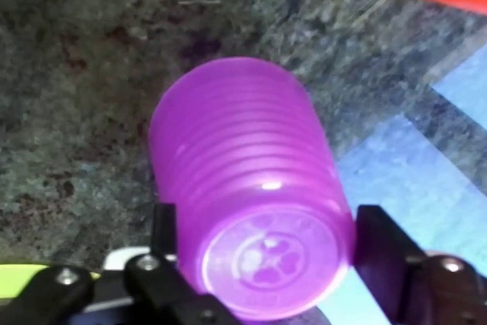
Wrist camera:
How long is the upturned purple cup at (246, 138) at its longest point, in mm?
97mm.
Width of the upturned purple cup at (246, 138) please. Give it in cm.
5.5cm.
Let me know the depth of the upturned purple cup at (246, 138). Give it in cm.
16.2cm.
